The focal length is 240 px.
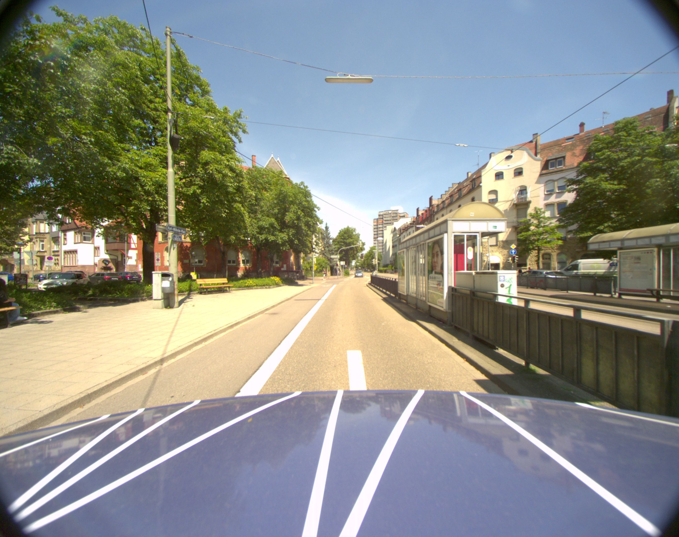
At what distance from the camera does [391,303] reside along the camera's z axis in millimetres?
10852

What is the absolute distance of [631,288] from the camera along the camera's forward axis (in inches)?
395

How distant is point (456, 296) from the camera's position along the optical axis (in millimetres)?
5259

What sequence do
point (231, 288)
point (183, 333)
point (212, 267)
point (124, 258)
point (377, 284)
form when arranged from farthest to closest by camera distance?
point (124, 258), point (212, 267), point (377, 284), point (231, 288), point (183, 333)

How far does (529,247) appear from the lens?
33.4 meters

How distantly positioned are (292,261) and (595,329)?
4175cm

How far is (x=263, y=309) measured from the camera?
9.83 metres

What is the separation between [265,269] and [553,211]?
43200 millimetres

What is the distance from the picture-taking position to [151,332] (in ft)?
19.8

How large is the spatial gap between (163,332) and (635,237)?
16.1 m

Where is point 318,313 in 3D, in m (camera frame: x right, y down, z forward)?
(-0.84, 1.61, 9.11)

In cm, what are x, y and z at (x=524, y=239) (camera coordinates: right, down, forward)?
(2563, -448, 3324)

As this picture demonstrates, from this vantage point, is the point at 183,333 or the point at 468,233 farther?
the point at 183,333

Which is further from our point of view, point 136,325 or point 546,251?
point 546,251

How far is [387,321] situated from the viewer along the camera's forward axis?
7.54m

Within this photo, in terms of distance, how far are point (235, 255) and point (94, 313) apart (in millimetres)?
28843

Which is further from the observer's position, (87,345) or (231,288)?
(231,288)

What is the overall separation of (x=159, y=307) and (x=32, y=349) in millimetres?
3767

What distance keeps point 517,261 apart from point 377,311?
37529 mm

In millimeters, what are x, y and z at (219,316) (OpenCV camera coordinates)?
(-4174, 1552, 8196)

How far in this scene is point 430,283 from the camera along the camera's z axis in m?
6.54

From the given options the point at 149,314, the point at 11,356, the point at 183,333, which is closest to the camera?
the point at 11,356

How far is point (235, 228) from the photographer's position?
51.5 ft
